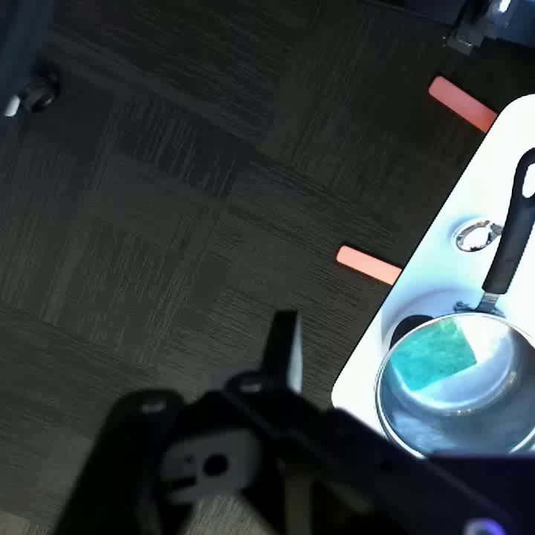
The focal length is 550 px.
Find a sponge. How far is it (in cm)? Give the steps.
Location: (435, 355)
Edges: (396, 372), (465, 337)
Size in pixels = √((465 − 396)² + (372 − 337)²) = 77 px
Actual size ≈ 8.7 cm
Distance = focal length × actual size ÷ size in pixels = 550 × 8.7 ÷ 77 = 62.1 cm
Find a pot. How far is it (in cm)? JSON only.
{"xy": [512, 412], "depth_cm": 58.3}
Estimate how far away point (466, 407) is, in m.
0.63
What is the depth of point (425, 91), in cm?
111.4
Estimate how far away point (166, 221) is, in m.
1.21
